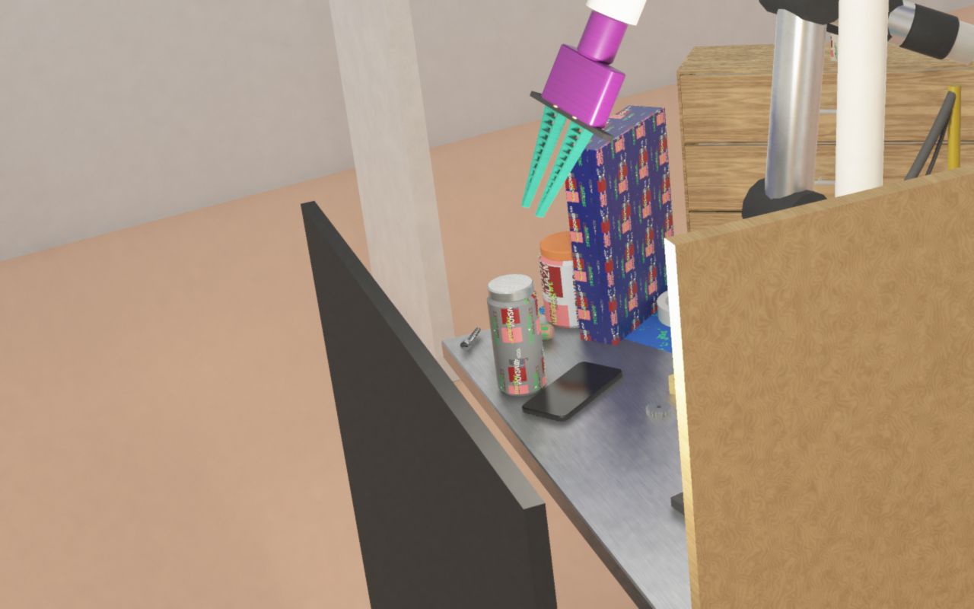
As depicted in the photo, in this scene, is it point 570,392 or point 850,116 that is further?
point 570,392

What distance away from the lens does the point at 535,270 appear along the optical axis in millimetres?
4500

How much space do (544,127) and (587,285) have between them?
53.1 cm

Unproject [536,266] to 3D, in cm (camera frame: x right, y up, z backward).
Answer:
(14.7, 11.1, -452.5)

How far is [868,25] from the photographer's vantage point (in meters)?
1.803

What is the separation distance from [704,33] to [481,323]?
233.2 centimetres

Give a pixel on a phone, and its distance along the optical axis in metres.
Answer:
[572, 391], 2.026 metres

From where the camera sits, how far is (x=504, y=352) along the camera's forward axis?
2022 millimetres

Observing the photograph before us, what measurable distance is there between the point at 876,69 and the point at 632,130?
1.276 feet

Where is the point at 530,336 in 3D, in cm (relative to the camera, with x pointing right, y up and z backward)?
(5.7, -4.1, -201.4)

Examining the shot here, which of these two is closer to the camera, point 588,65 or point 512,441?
point 588,65

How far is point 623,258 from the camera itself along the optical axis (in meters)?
2.138

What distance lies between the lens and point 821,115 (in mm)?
3278

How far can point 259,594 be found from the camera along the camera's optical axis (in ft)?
10.233

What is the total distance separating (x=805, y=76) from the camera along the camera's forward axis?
198.8cm

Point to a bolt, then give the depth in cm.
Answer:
(468, 342), 219.1 cm

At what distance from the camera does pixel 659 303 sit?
2210 mm

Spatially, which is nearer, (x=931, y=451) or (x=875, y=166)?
(x=931, y=451)

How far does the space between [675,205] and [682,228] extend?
0.199 metres
